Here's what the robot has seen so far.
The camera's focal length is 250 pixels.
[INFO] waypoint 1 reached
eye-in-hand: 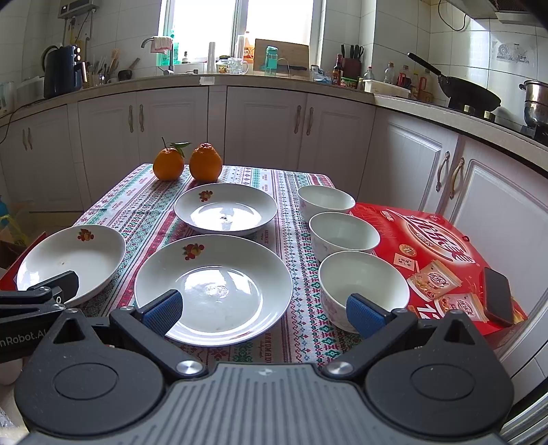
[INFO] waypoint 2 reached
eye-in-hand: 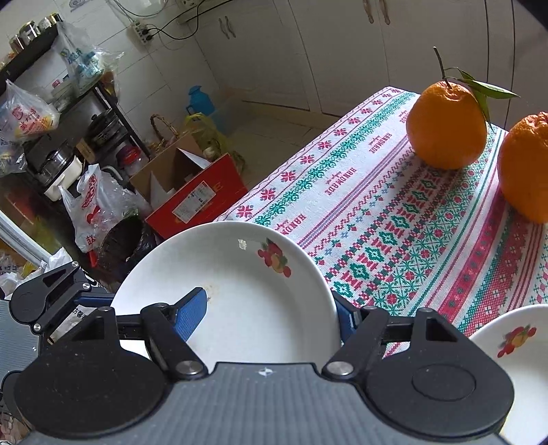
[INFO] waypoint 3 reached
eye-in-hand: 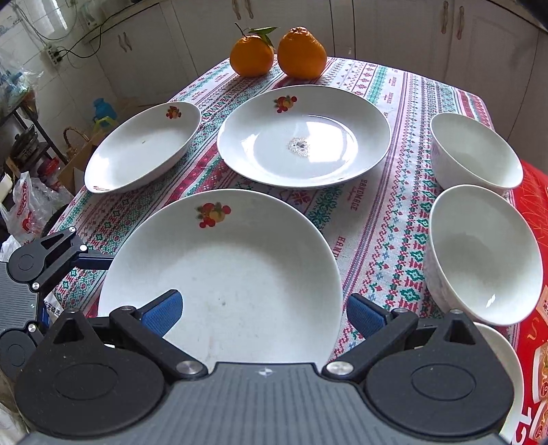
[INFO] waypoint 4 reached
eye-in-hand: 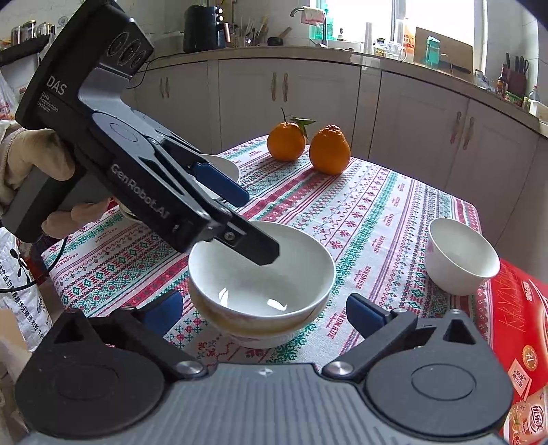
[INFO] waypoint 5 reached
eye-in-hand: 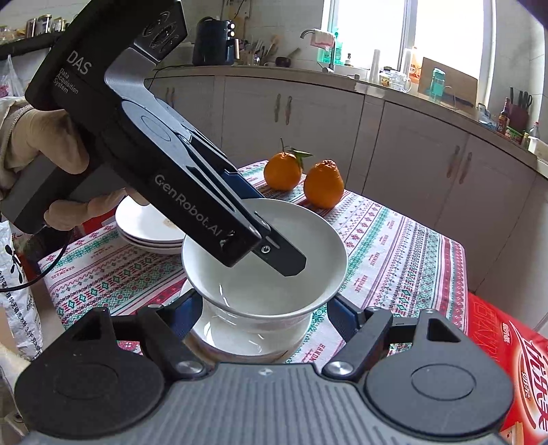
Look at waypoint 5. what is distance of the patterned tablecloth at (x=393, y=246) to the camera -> Around 0.419 m
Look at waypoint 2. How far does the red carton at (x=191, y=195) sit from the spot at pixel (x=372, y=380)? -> Around 0.713 m
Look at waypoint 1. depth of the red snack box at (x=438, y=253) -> Around 0.452 m
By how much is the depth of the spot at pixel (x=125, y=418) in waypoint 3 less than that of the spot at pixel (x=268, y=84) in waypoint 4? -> 1.044 m
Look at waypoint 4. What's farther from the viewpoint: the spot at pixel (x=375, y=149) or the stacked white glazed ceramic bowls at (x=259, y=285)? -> The spot at pixel (x=375, y=149)
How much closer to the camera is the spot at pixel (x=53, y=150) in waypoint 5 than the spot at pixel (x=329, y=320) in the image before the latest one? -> 0.138 m
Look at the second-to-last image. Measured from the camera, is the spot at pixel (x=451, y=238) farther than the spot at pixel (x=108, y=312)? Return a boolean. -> True
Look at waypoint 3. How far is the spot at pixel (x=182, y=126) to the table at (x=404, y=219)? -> Around 0.308 m
